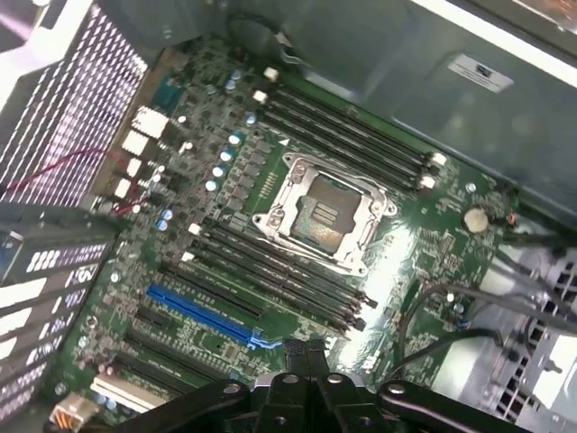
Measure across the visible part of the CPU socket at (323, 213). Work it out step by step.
True size: about 8.5 cm
Opposite edges: (278, 193), (373, 235)
Size in pixels = sqrt((373 - 278)^2 + (235 - 193)^2) = 104 px
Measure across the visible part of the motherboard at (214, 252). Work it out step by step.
True size: about 25.0 cm
Opposite edges: (112, 207), (396, 334)
Size in pixels = sqrt((396 - 112)^2 + (334 - 207)^2) = 311 px
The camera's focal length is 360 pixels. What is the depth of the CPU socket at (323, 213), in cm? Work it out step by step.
Depth = focal length * true size / size in pixels = 360 * 8.5 / 104 = 29.4 cm
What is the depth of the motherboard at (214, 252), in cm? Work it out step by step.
Depth = focal length * true size / size in pixels = 360 * 25.0 / 311 = 28.9 cm
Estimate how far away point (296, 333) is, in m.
0.29
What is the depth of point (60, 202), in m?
0.23
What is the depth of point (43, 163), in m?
0.20
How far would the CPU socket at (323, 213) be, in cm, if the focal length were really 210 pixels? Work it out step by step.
Depth = focal length * true size / size in pixels = 210 * 8.5 / 104 = 17.2 cm
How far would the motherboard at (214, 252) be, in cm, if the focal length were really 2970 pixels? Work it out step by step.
Depth = focal length * true size / size in pixels = 2970 * 25.0 / 311 = 238.7 cm
